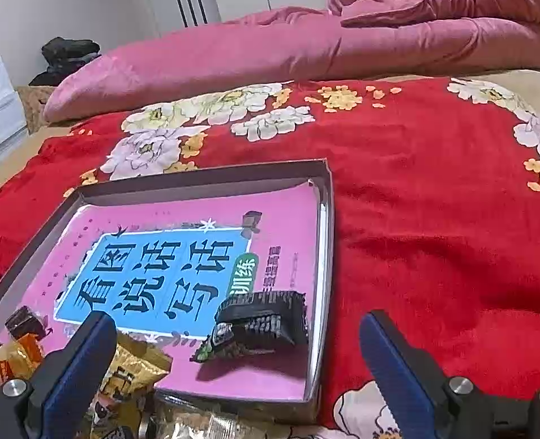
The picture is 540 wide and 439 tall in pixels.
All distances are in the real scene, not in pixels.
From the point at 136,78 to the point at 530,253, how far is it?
2.465ft

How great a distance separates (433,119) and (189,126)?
361 millimetres

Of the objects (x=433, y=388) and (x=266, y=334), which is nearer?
(x=433, y=388)

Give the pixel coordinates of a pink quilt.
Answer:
(414, 16)

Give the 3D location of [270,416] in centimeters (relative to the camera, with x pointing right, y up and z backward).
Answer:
(0.2, -10.5, -16.5)

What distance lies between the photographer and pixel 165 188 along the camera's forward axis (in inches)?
14.48

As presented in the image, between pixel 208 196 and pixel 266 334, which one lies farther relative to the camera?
pixel 208 196

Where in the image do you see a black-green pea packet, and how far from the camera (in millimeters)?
(261, 324), 192 millimeters

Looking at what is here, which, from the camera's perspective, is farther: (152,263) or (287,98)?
(287,98)

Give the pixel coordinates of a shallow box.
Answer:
(321, 276)

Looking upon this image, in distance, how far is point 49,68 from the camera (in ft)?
6.014

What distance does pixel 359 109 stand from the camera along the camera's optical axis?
443 millimetres

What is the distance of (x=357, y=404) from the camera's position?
16.6 cm

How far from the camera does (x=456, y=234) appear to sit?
0.775ft

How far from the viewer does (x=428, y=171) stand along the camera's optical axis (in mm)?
304

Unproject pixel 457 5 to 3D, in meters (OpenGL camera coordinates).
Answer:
(0.440, 0.483, -0.599)

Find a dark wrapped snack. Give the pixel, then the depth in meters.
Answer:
[24,324], 0.227 meters

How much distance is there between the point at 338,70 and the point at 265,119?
0.262 m

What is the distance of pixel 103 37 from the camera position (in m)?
2.384

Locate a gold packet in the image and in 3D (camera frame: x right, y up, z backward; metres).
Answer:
(125, 381), at (-0.067, -0.078, -0.143)

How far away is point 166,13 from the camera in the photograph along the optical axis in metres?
2.899

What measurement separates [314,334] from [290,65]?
0.548m
